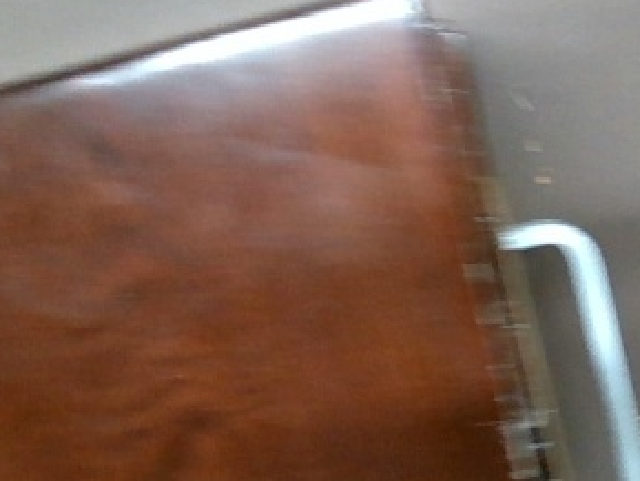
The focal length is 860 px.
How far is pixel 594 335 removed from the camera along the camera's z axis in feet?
1.540

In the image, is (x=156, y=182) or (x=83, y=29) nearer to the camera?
(x=156, y=182)

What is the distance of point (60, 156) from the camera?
0.278m

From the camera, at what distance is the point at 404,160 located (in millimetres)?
262

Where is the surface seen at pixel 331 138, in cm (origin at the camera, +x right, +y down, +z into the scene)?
(0.4, -3.1, 26.5)

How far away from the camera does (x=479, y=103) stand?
455 millimetres

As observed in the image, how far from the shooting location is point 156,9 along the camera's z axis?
47.5 centimetres

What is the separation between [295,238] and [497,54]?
226mm

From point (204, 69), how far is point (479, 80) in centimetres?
22.4

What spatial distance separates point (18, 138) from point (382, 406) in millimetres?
141

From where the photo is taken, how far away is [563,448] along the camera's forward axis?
48.5cm

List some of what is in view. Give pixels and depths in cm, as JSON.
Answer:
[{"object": "handle", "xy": [596, 355], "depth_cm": 47.2}]

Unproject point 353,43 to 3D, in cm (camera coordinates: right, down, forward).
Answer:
(1.0, -5.9, 25.9)

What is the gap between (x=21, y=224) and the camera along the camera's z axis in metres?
0.284

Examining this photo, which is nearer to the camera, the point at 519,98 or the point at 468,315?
the point at 468,315

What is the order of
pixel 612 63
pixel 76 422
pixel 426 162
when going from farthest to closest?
1. pixel 612 63
2. pixel 76 422
3. pixel 426 162

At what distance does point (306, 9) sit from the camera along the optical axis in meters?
0.261

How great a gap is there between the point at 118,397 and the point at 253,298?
5.7cm
